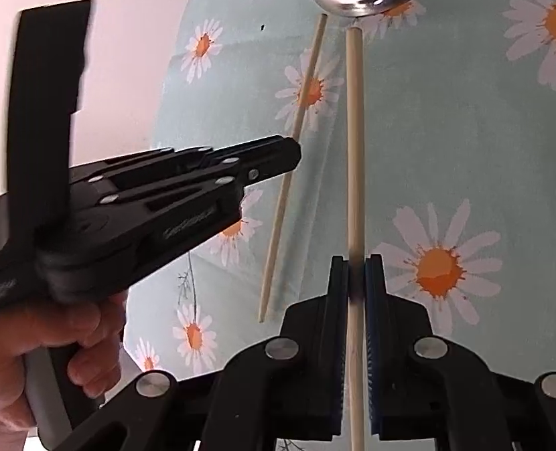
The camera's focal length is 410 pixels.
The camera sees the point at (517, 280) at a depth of 15.6 cm.
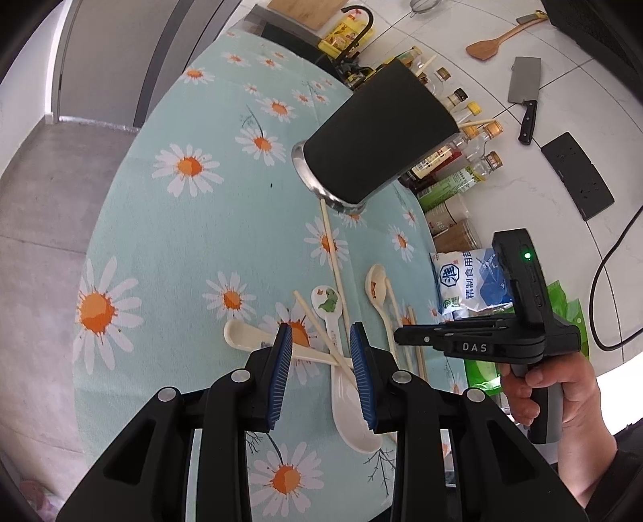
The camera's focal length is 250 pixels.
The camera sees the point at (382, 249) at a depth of 30.8 cm.
